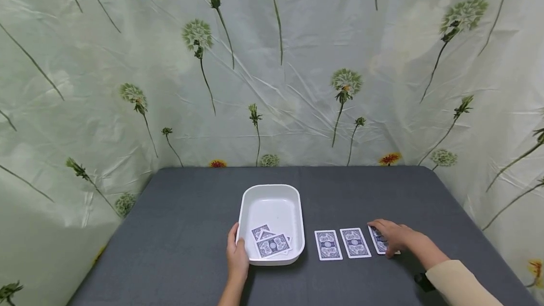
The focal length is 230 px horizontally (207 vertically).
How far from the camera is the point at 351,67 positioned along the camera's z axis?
588 millimetres

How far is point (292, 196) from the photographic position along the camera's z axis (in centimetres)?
66.4

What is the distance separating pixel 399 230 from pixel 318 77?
469mm

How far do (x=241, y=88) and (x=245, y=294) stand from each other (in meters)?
0.574

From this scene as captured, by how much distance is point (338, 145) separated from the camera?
2.496 feet

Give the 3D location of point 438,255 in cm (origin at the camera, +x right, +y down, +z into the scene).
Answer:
(31.0, 21.1, 41.1)

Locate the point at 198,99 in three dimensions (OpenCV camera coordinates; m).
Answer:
(-0.219, -0.176, 0.679)

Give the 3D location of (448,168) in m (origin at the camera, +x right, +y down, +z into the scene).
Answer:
(0.597, 0.058, 0.750)

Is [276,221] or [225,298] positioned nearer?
[225,298]

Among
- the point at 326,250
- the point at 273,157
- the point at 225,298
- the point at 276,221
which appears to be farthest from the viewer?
the point at 273,157

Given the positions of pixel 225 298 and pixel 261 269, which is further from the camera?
pixel 261 269

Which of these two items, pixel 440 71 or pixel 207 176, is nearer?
pixel 440 71

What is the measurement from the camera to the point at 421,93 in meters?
0.635

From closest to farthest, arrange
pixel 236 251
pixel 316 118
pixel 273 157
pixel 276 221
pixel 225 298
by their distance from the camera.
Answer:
pixel 225 298 < pixel 236 251 < pixel 276 221 < pixel 316 118 < pixel 273 157

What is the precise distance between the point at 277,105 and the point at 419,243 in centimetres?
51.4

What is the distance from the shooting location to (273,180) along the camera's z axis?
0.787 m

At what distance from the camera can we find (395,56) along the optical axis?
0.559 meters

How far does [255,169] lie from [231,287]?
452 millimetres

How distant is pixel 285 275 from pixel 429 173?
1.954ft

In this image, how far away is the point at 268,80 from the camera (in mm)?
633

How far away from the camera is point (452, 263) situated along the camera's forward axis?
386 millimetres

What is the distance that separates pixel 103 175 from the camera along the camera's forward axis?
659 millimetres

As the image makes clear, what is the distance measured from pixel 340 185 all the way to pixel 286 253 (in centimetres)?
29.8
